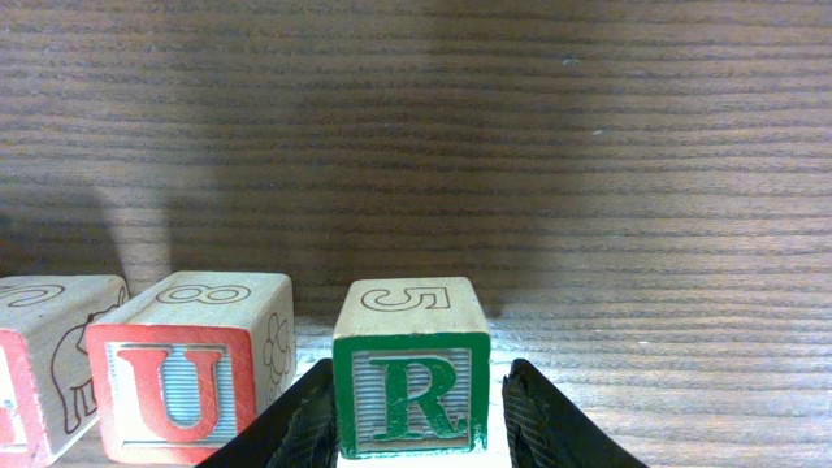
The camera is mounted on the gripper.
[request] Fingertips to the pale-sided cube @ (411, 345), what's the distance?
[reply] 19 millimeters
